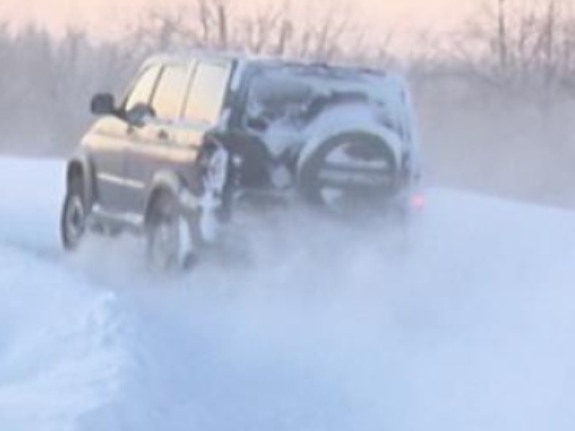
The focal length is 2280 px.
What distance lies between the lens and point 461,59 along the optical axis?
49.1m

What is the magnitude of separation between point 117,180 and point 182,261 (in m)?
2.14

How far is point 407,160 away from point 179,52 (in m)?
2.23

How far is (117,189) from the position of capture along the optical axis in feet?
64.7

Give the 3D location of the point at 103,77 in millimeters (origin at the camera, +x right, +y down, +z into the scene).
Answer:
(-4071, -3065, 50329)

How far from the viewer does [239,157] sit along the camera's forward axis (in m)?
17.4

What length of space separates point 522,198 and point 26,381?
34326 millimetres

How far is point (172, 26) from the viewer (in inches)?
1938

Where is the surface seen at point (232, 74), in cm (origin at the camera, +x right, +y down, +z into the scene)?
(-42, -109, 1759)

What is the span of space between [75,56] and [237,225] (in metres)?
35.0

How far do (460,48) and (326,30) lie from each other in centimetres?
287

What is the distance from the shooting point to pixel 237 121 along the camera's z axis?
1740cm

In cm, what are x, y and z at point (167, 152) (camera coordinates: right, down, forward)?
(-96, -51, 1840)

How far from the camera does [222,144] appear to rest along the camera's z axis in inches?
685

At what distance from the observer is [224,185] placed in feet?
57.0

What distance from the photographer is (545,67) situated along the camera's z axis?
162 ft

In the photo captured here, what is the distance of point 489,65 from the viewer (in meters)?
49.4
